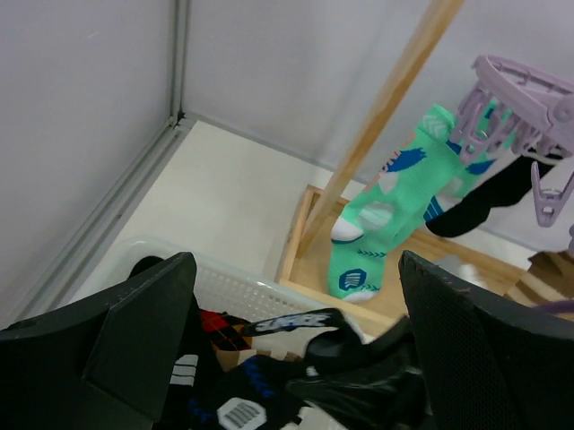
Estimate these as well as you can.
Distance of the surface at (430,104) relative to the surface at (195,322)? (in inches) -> around 22.6 in
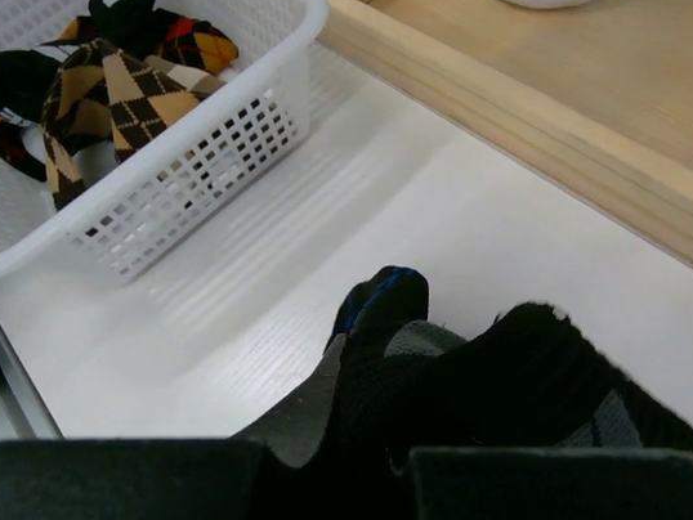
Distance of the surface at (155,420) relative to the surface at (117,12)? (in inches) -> around 13.6 in
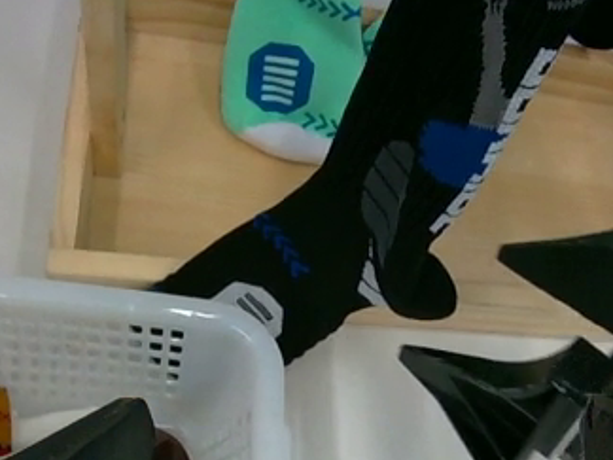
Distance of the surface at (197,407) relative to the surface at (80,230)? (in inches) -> around 5.0 in
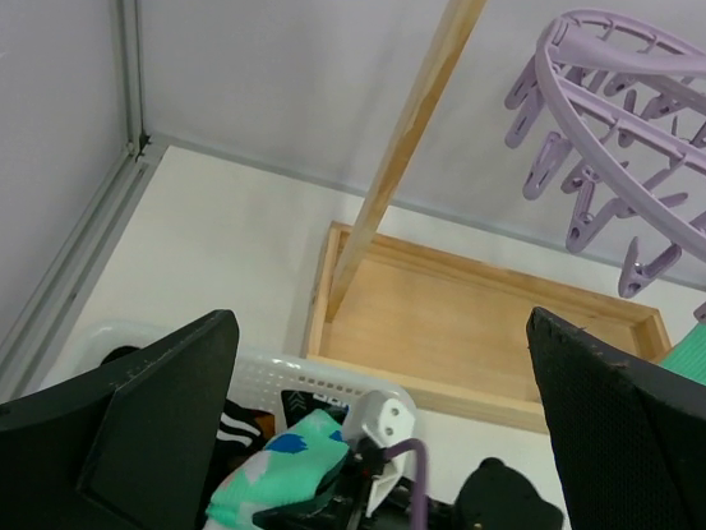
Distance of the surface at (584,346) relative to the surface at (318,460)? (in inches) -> around 14.3 in
